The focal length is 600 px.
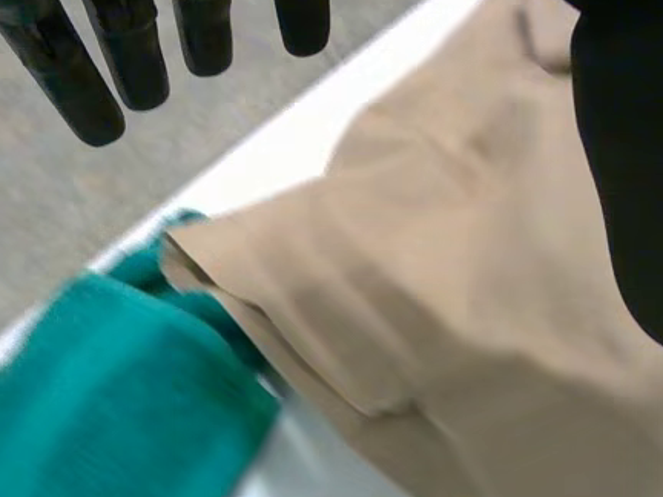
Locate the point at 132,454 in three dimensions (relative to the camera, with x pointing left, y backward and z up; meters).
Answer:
(0.074, -0.219, -0.077)

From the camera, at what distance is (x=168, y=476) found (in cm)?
21.7

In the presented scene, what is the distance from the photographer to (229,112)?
63.0 cm

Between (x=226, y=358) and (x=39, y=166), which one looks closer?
(x=226, y=358)

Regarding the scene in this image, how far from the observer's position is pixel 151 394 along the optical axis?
9.04 inches

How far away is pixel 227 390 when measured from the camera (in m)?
0.237

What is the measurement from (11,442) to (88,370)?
0.043 meters

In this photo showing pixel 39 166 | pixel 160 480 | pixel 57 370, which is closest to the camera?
pixel 160 480

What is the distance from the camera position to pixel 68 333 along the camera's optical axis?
0.906 feet

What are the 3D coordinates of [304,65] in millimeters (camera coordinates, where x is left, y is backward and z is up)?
(28, -638, 191)

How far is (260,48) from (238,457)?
48.7 cm

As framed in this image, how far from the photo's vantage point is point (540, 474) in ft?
0.562

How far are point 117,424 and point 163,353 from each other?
0.032 meters

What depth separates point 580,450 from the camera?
17.1 cm

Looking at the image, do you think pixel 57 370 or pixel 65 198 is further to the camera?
pixel 65 198

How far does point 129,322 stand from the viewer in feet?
0.866

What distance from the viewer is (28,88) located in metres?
0.555

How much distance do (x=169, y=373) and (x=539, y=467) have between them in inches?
5.50

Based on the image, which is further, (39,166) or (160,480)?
(39,166)

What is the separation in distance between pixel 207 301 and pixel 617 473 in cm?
17.4

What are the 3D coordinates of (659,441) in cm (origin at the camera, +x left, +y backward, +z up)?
(-8.9, -16.2, -5.3)

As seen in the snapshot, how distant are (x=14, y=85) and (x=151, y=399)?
44.2cm

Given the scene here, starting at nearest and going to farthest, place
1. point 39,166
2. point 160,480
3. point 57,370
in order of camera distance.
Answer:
point 160,480, point 57,370, point 39,166
